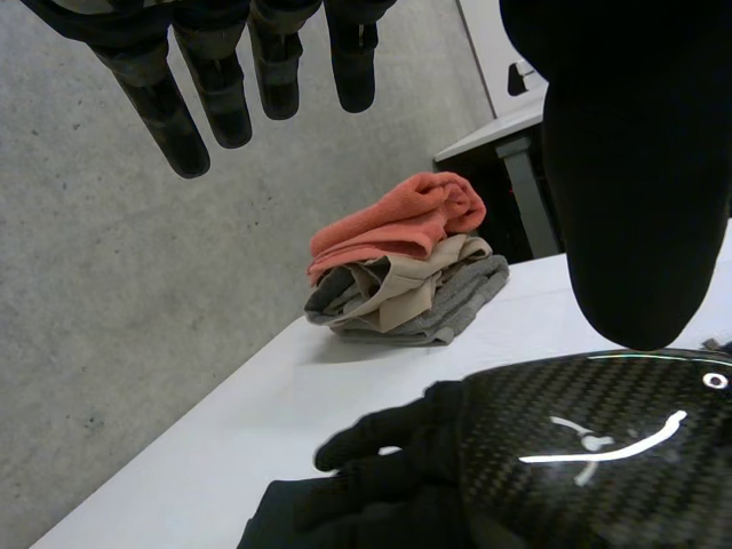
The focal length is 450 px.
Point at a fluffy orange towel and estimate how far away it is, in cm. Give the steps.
Pixel: (430, 206)
Edges: (311, 280), (470, 187)
Span in the image = sqrt((470 - 311)^2 + (280 - 187)^2) = 184 px
Actual span: about 24.3 cm
Distance from the camera = focal length * actual span / span in the image = 450 * 24.3 / 184 = 59.4 cm
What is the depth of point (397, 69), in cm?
159.2
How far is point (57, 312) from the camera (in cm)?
57.3
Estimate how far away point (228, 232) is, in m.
0.829
